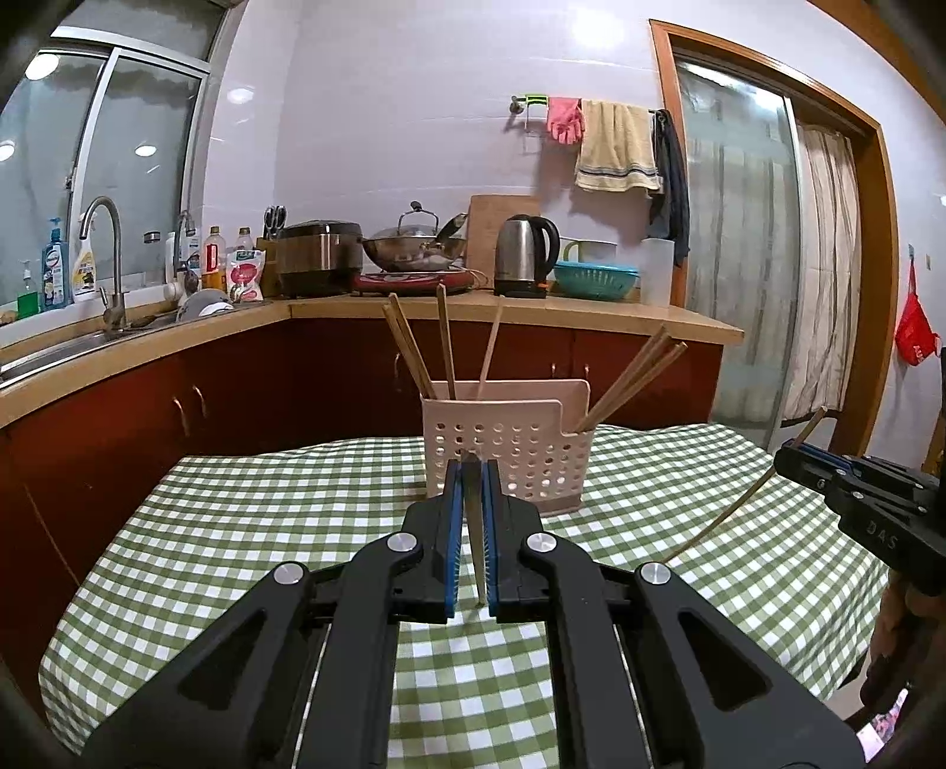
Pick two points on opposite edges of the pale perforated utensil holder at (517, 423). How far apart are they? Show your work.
True span: about 17.8 cm
Edges: (425, 449), (590, 446)
Span in the image = sqrt((590 - 425)^2 + (449 - 446)^2) = 165 px
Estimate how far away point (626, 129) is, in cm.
96.0
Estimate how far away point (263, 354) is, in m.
0.80
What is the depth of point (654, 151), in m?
0.98
